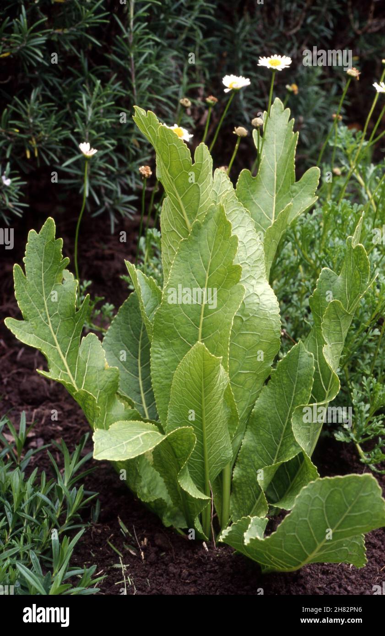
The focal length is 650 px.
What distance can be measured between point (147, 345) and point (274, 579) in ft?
2.91

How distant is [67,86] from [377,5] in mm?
2606

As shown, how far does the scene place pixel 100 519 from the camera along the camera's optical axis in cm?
227

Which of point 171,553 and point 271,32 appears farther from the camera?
point 271,32

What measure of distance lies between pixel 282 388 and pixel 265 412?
102 mm

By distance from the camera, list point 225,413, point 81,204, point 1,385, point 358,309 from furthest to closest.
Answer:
point 81,204, point 1,385, point 358,309, point 225,413

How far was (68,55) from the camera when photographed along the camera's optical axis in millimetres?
3217

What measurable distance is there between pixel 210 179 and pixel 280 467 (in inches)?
37.8

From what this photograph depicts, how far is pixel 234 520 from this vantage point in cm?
211

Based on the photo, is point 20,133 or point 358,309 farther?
point 20,133

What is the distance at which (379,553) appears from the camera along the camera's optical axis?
2.18 m

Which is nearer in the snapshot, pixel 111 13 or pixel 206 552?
pixel 206 552

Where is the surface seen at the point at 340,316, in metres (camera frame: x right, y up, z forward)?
(0.44, 0.00, 1.92)

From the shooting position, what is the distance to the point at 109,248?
3.73 metres

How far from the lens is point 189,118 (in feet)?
11.6

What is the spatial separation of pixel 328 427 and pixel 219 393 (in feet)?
2.93

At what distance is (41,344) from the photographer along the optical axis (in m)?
2.07

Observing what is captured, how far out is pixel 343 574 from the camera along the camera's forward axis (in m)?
2.07

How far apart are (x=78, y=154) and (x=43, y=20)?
679 mm

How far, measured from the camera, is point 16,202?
316 cm

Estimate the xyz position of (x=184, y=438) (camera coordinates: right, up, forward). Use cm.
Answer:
(-2, -34, 181)

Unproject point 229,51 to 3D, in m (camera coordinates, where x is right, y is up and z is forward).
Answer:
(0.22, 1.62, 3.91)

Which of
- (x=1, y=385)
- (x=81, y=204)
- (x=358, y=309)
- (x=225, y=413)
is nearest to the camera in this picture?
(x=225, y=413)
